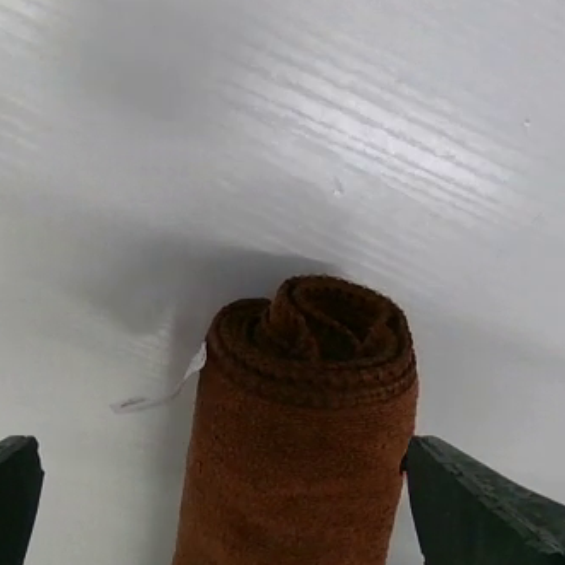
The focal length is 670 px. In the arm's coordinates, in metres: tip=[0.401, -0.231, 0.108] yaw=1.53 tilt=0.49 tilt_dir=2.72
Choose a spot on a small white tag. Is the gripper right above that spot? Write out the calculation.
Small white tag: pixel (154, 395)
Where the gripper would land: (180, 314)
Gap right in the image ≈ -0.012 m
Gap up in the image ≈ -0.031 m
Image right, in the arm's axes = (cos(yaw), sin(yaw)) = (cos(1.53), sin(1.53)) = (0.041, 0.999)
Image up, in the arm's axes = (-sin(yaw), cos(yaw)) = (-0.999, 0.041)
Move = gap right × image right + gap up × image up = -0.012 × (0.041, 0.999) + (-0.031) × (-0.999, 0.041) = (0.030, -0.013) m
Goal = tip + move = (0.401, -0.231) + (0.030, -0.013) = (0.431, -0.244) m
Length of the move = √(0.030² + (-0.013)²) = 0.033 m
Lined up (within 0.02 m)? 0.033 ≥ 0.02, so no
